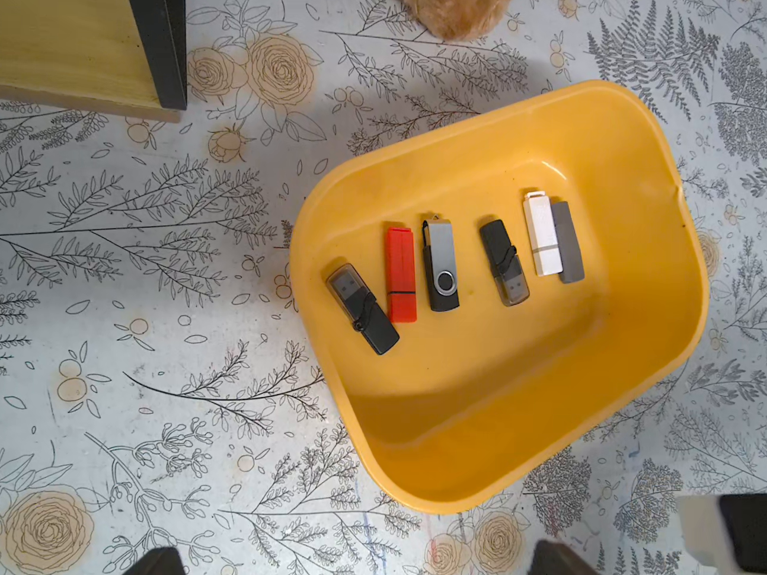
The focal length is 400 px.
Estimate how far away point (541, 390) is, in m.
0.266
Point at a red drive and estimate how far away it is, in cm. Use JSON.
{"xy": [400, 238], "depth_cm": 24.8}
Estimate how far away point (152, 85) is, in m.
0.206
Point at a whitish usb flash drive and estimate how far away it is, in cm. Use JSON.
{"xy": [539, 213], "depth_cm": 27.9}
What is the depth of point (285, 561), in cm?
23.0
